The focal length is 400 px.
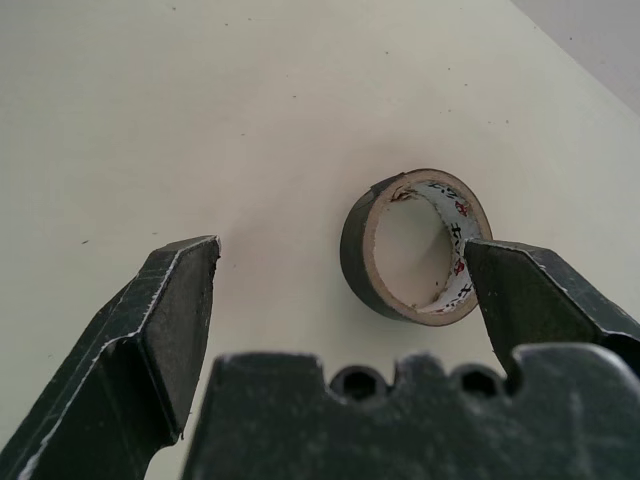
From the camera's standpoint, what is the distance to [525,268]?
7.6 cm

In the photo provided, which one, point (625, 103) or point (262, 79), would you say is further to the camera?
point (625, 103)

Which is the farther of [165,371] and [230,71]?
[230,71]

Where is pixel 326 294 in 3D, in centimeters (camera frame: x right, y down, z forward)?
(0.4, 1.7, 12.5)

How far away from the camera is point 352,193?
0.13 m

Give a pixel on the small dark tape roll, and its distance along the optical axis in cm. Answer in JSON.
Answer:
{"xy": [415, 245], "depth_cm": 13.9}

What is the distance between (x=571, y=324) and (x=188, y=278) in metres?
0.07

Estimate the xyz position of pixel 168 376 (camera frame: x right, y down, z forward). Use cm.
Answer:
(-2.4, 2.3, 6.5)

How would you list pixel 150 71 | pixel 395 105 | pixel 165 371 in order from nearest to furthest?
pixel 165 371, pixel 150 71, pixel 395 105

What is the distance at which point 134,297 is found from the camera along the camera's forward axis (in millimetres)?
65

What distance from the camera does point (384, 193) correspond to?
0.12m

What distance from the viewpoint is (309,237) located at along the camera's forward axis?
126mm

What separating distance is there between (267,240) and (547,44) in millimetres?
141

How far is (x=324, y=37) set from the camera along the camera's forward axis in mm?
136

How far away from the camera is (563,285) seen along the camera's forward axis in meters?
0.07

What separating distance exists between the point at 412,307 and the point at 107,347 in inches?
3.69

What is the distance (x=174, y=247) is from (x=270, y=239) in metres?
0.04

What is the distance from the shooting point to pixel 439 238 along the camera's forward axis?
0.14 meters
